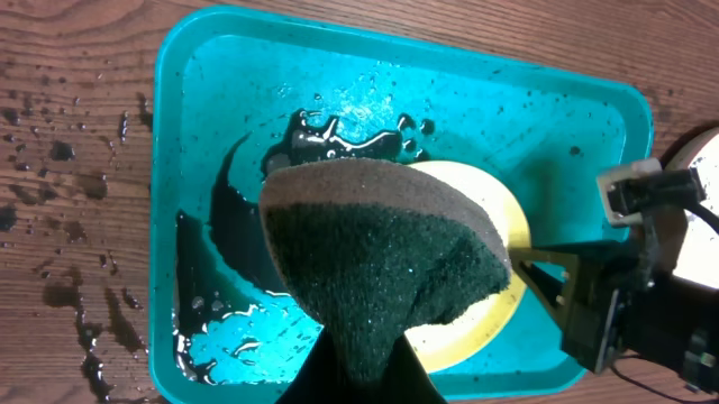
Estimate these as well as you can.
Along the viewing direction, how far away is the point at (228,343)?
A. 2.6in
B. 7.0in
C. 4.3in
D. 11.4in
D. 11.4in
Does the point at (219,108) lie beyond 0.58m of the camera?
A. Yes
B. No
B. No
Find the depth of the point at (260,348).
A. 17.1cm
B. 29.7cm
B. 29.7cm
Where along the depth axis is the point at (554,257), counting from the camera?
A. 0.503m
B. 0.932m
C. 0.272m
C. 0.272m
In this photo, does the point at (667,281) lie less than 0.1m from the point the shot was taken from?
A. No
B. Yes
A. No
